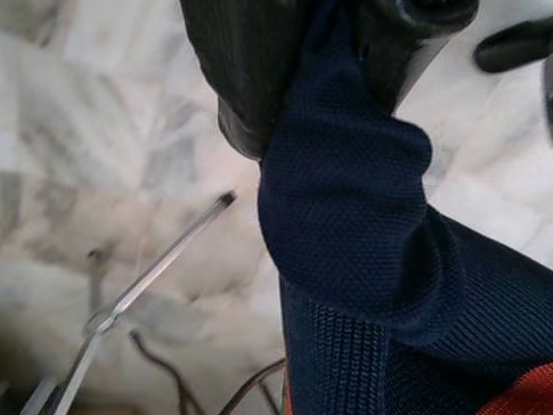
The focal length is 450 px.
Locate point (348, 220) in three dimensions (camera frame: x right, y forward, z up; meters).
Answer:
(0.010, 0.061, -0.002)

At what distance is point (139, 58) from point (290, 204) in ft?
2.920

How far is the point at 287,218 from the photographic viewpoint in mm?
63

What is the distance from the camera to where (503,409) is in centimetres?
8.6

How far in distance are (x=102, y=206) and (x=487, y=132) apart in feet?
2.760

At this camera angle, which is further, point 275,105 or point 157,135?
point 157,135

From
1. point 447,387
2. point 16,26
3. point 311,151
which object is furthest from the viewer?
point 16,26

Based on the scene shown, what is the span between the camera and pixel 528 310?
85 millimetres

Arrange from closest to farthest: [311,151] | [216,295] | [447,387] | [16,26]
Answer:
[311,151] → [447,387] → [16,26] → [216,295]

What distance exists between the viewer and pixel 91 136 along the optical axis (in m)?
0.966

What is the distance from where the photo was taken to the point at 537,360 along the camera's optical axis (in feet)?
0.289

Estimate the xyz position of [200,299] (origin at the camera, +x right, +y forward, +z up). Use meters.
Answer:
(-0.200, 1.197, -0.239)

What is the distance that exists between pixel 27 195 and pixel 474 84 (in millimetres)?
1006

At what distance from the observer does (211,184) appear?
990mm

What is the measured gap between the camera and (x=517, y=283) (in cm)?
8.5

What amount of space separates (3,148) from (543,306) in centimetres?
116.1

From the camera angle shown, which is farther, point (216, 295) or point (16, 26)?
point (216, 295)

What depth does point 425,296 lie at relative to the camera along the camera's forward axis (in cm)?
6.9

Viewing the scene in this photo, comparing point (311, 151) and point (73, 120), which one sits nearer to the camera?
point (311, 151)

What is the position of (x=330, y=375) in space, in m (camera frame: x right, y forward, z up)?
(0.009, 0.073, -0.027)

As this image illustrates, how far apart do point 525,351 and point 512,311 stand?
1.0cm

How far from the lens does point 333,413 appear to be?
0.075m

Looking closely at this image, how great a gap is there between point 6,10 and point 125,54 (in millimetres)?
256
